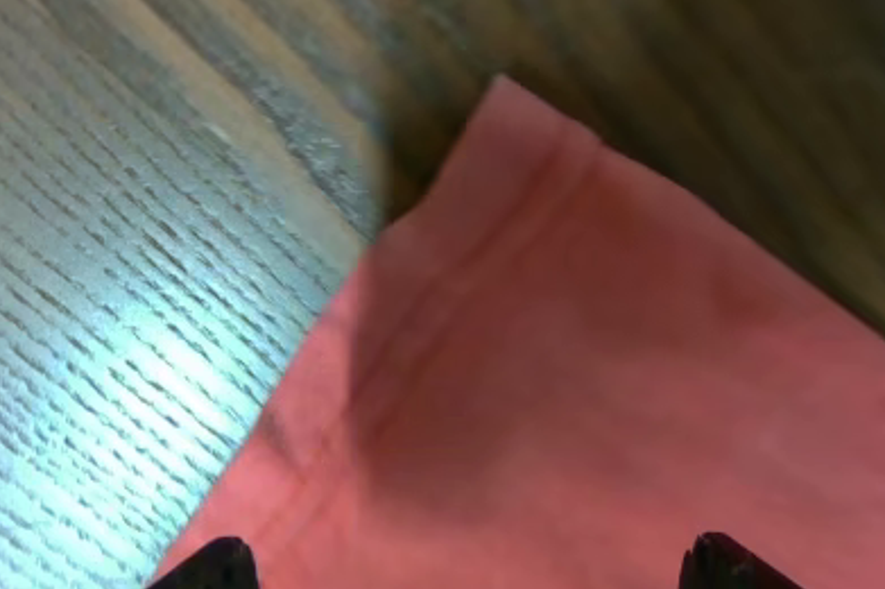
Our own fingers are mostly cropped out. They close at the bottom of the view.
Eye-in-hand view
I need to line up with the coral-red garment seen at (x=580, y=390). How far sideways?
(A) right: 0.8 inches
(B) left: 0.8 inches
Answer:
(A) right: 0.8 inches
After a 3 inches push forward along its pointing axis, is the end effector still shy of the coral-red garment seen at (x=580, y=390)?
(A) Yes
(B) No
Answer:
(B) No
